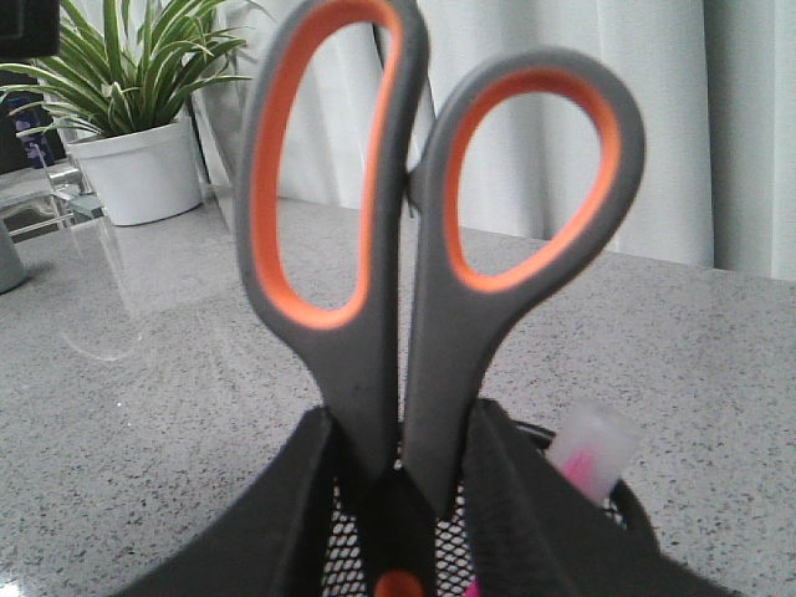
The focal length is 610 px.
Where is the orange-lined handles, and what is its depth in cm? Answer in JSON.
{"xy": [372, 311], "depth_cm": 9.7}
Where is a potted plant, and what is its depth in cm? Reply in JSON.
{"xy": [136, 136], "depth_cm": 85.2}
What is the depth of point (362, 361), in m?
0.099
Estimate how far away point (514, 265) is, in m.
0.519
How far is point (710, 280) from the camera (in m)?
0.431
